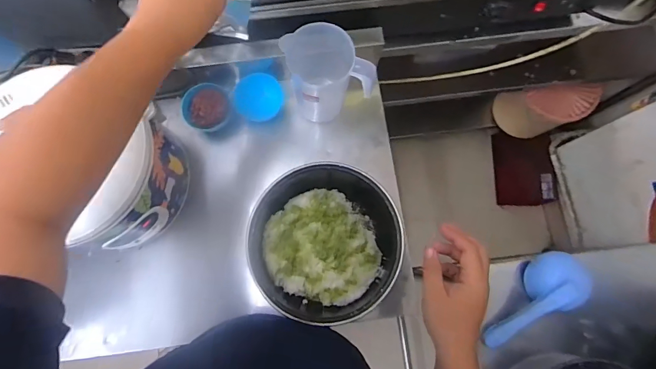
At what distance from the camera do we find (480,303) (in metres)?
0.460

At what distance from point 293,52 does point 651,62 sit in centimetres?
126.6

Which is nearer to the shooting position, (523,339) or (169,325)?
(169,325)

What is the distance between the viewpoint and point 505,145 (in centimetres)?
164.6

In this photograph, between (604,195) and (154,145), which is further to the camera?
(604,195)

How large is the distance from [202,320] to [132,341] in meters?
0.131

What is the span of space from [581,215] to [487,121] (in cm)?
49.3

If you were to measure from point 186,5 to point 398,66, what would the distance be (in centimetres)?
96.8

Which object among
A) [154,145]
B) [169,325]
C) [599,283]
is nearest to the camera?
[154,145]

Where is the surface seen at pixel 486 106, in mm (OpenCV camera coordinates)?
(647, -322, 1586)

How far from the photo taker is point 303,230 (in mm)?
662

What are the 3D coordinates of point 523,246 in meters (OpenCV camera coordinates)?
(0.814, 0.261, 1.626)

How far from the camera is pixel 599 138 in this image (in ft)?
4.370

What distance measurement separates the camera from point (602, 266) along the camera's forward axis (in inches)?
32.49

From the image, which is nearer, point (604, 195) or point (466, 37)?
point (466, 37)

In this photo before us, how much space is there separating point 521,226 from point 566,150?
35.4 cm

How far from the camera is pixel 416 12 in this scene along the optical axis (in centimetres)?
71.0

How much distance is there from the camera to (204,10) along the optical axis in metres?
0.407

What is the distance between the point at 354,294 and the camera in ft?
2.053

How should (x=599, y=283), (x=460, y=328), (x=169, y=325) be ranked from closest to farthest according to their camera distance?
1. (x=460, y=328)
2. (x=169, y=325)
3. (x=599, y=283)

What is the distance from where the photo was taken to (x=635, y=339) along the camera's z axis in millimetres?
671

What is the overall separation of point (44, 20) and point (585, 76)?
1.609 metres

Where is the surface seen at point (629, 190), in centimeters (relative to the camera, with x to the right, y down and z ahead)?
(93.2, 1.8, 122.6)
